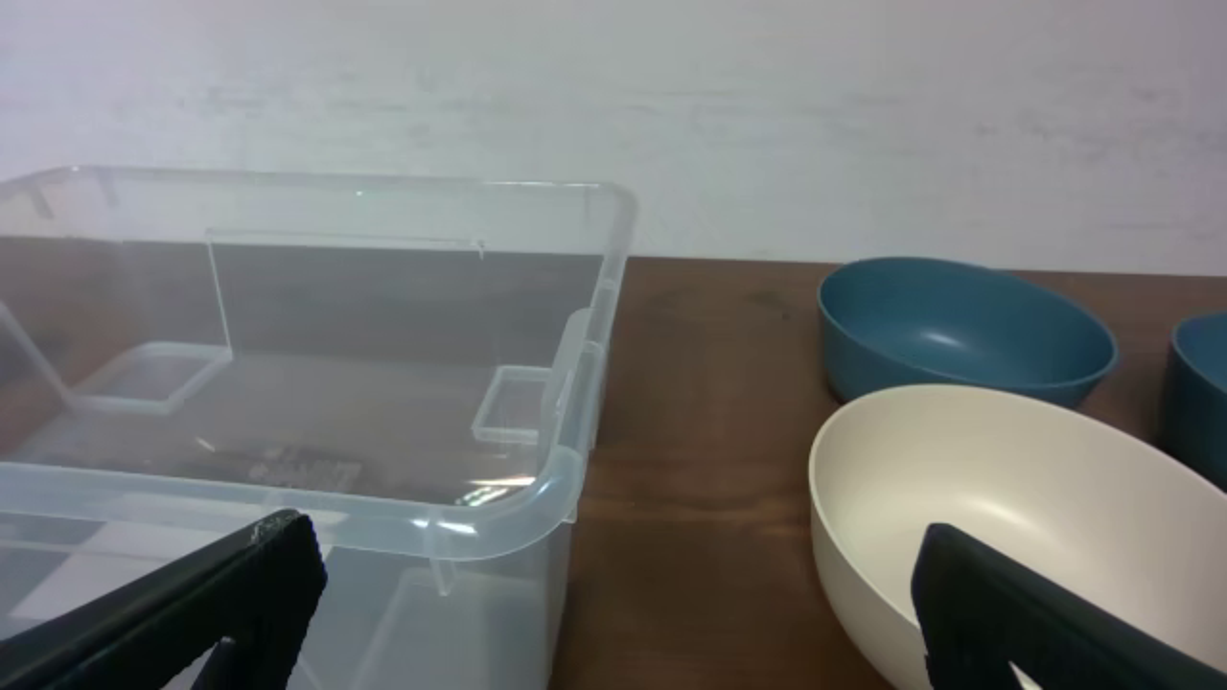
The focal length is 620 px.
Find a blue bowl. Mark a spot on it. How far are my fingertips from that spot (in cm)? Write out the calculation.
Where the fingertips would meet: at (606, 571), depth ≈ 9.5 cm
Blue bowl: at (930, 322), depth ≈ 46.5 cm
Ahead = object depth − fingertip depth = 46.5 − 9.5 = 37.0 cm
Right of the fingertips ≈ 24.2 cm
Down from the fingertips ≈ -4.9 cm
Distance = √(ahead² + right² + down²) = √(37.0² + 24.2² + (-4.9)²) = 44.5 cm
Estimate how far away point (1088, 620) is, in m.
0.064
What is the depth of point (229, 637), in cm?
7.8
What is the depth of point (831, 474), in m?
0.287
